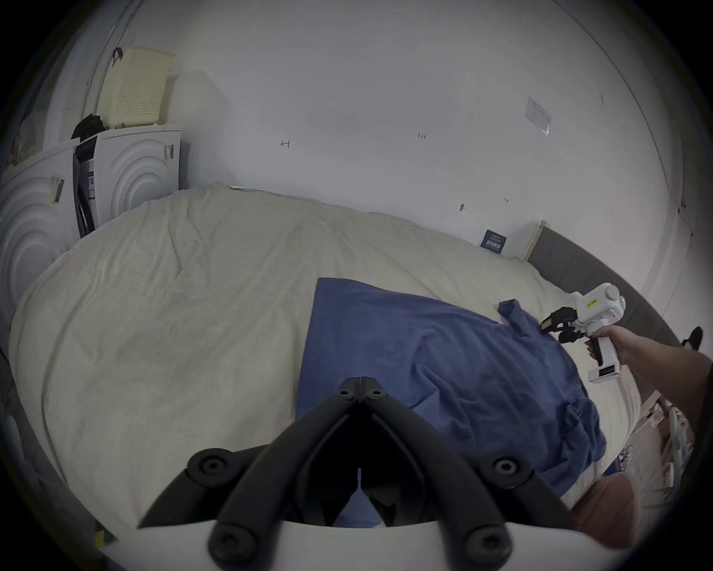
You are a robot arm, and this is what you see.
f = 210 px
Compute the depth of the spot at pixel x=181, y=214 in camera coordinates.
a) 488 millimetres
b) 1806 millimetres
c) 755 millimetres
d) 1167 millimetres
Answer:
a
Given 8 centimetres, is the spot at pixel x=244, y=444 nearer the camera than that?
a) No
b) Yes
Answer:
a
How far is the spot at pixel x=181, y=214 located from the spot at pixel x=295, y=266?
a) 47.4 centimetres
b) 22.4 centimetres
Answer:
a
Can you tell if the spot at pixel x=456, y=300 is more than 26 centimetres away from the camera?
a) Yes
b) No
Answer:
a
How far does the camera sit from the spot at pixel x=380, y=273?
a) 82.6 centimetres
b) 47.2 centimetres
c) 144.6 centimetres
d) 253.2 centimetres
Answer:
b
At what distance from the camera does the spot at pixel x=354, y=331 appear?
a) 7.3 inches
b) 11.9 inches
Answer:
b
